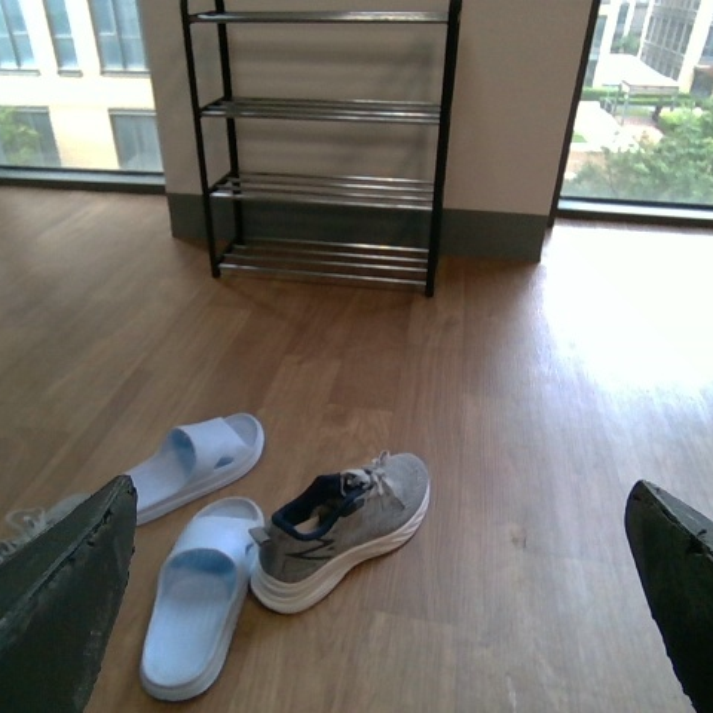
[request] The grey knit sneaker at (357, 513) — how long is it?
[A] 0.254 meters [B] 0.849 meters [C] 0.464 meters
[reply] [A] 0.254 meters
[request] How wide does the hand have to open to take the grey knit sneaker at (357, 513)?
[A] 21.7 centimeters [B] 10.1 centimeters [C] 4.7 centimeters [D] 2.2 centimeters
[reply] [B] 10.1 centimeters
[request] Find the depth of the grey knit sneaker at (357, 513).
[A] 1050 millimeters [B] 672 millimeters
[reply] [B] 672 millimeters
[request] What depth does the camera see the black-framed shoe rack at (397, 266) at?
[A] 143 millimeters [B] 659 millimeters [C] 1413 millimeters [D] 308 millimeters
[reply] [C] 1413 millimeters
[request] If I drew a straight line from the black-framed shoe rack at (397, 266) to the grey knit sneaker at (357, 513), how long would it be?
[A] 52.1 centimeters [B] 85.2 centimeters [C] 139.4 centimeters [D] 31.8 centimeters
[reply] [B] 85.2 centimeters
